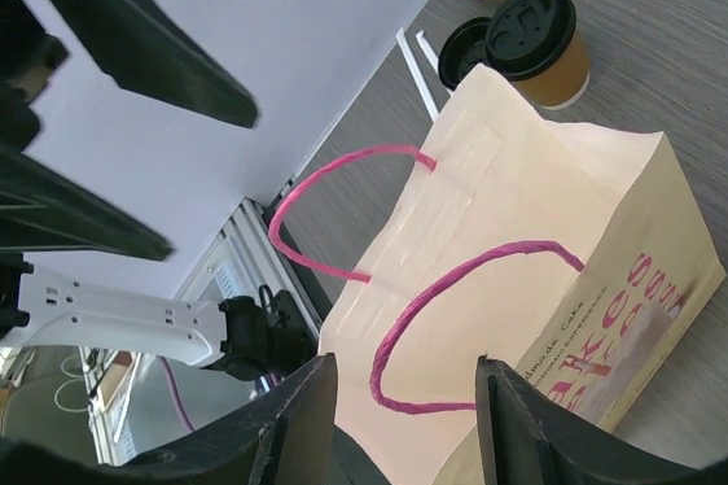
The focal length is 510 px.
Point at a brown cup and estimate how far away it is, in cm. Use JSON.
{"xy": [536, 51], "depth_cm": 44.6}
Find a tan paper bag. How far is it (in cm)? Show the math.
Location: (588, 333)
Endpoints: (383, 472), (626, 134)
Size in pixels = √((626 - 383)² + (472 - 134)²) = 416 px
Actual size ≈ 19.1 cm
Distance = focal length × actual size / size in pixels = 510 × 19.1 / 416 = 23.4 cm
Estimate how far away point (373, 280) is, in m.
0.29
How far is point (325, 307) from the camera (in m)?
0.69
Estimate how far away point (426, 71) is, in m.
0.66
